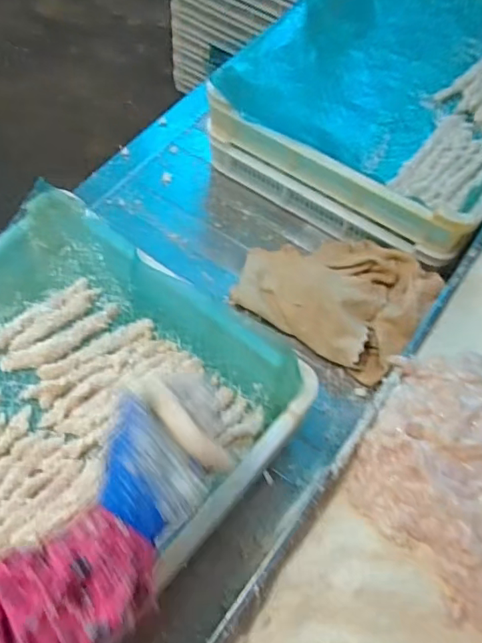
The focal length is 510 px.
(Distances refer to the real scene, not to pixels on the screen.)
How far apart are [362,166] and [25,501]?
1.952 ft

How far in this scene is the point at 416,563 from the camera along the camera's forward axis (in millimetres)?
453

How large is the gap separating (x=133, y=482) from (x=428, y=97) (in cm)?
74.9

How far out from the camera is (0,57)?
244.6 cm

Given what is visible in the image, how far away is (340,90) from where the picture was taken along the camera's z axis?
827mm

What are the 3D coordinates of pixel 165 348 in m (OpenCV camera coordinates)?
(-0.083, 0.034, 0.561)

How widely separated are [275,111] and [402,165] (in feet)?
0.615

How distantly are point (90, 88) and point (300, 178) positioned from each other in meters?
1.955

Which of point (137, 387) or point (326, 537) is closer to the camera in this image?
point (137, 387)

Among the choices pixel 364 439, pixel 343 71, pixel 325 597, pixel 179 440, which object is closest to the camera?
pixel 179 440

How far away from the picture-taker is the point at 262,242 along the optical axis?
0.760 meters

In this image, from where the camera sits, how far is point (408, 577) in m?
0.448

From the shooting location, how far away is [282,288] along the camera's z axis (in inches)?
26.52

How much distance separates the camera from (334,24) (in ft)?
2.928

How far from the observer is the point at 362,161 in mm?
748

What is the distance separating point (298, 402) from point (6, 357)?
0.317m

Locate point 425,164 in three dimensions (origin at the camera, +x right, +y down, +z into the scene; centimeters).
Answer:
(24.7, -20.1, 74.2)

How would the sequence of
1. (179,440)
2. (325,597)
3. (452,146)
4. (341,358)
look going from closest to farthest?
1. (179,440)
2. (325,597)
3. (341,358)
4. (452,146)

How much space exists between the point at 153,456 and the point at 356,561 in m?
0.243

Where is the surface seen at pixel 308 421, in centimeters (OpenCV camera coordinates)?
(8.1, 12.5, 60.9)

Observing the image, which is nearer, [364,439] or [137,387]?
[137,387]

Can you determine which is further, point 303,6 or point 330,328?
point 303,6

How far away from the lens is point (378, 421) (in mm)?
521
